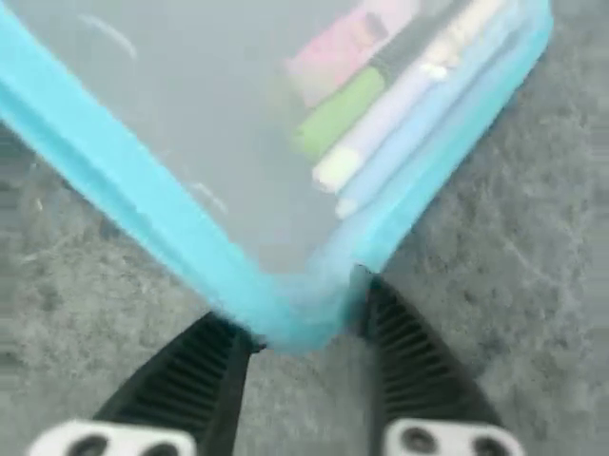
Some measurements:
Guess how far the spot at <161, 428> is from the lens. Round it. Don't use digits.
eight centimetres
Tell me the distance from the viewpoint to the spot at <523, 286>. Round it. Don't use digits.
twenty centimetres
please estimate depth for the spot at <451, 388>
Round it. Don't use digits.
nine centimetres
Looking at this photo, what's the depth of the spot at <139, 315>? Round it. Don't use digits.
seventeen centimetres
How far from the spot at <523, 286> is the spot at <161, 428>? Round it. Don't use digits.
seventeen centimetres
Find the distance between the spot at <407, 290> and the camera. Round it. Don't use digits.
nineteen centimetres
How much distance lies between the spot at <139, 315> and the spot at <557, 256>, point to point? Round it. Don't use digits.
eighteen centimetres
